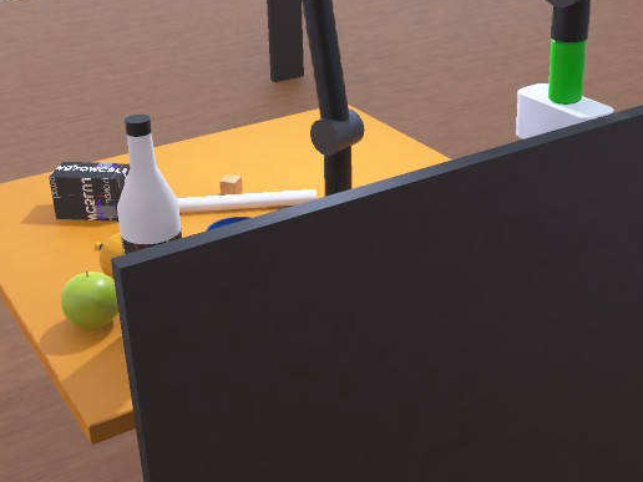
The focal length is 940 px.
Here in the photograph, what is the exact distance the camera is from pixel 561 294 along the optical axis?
1.09 m

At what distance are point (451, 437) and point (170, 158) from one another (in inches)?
35.57

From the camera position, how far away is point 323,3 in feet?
4.36

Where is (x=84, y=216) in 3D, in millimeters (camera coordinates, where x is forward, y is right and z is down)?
(1562, -390, -41)

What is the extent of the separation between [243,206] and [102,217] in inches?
9.08

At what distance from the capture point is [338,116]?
138.8cm

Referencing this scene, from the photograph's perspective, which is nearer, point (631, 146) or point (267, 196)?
point (631, 146)

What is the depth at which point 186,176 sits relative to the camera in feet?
5.61

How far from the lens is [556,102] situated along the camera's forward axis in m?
1.13

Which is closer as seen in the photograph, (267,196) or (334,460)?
(334,460)

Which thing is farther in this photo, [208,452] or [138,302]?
[208,452]

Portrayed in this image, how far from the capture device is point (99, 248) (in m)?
1.47

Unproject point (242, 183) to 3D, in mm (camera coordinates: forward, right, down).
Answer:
(1678, -141, -102)

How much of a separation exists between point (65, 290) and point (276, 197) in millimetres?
439

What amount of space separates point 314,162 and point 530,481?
0.76 meters

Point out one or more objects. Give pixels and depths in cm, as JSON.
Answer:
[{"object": "box", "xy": [87, 189], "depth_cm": 153.7}, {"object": "hammer", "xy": [246, 201], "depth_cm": 157.3}]

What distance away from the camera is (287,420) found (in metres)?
0.93

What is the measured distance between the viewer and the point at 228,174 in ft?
5.39
